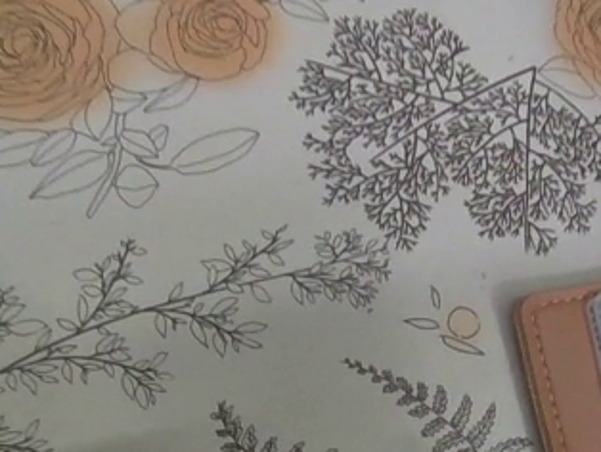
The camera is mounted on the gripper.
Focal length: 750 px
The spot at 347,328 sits 6.4 inches from the camera.
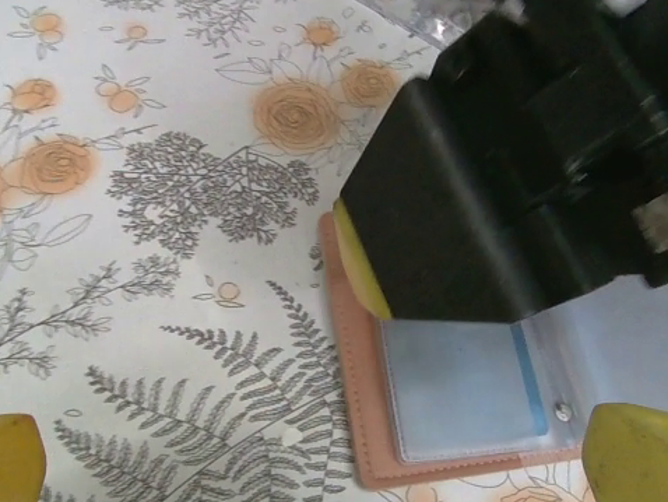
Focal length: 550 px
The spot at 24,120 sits 8.8 inches from the camera.
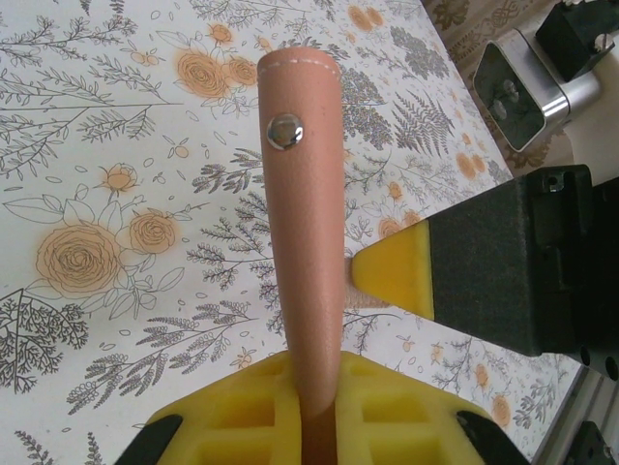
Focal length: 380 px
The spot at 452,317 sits 5.0 inches from the camera.
